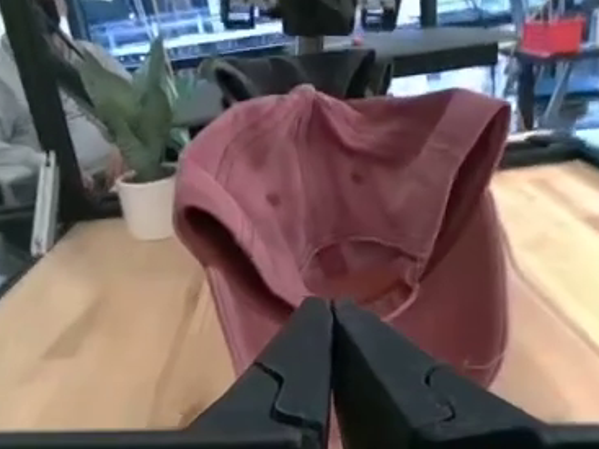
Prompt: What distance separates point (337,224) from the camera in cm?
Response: 32.9

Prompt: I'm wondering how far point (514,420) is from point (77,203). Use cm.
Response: 78.4

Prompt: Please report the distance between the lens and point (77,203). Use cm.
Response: 75.9

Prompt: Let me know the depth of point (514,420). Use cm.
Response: 5.8

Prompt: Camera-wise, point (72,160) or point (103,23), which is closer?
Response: point (72,160)

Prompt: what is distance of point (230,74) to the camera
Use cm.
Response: 50.6

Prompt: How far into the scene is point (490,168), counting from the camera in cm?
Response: 28.6

